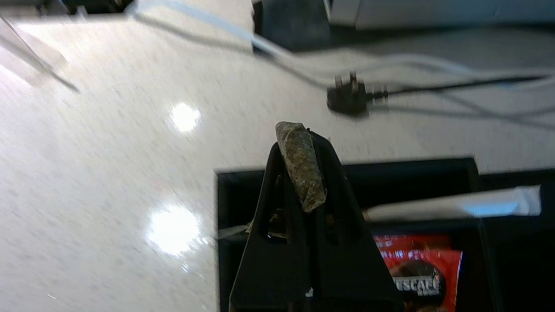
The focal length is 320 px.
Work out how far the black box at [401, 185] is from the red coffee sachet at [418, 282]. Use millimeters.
66
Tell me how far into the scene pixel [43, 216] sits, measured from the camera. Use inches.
10.3
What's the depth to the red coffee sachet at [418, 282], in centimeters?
20.7
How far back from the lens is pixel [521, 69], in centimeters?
33.9
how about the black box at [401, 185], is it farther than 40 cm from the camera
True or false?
false
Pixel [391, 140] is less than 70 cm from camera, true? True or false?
true
